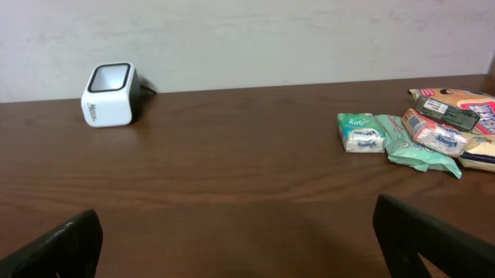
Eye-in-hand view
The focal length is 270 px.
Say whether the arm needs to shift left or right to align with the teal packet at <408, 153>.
The answer is right.

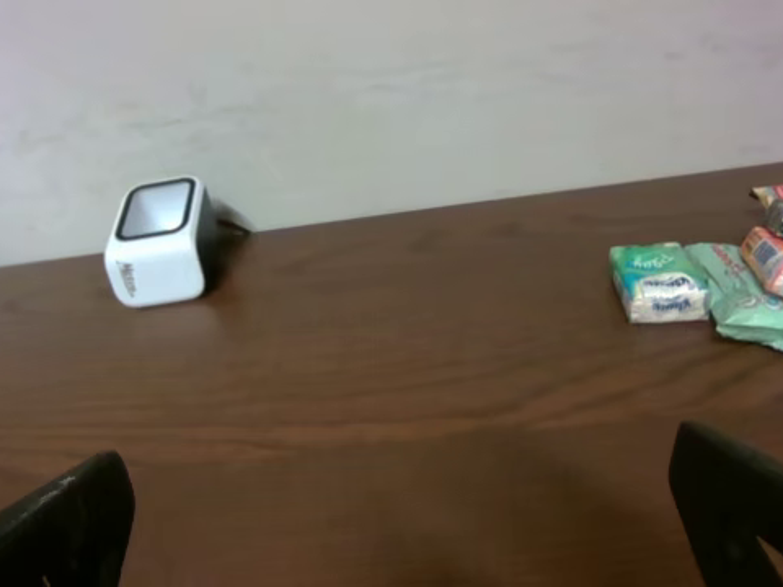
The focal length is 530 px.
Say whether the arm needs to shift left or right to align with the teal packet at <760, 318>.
The answer is right.

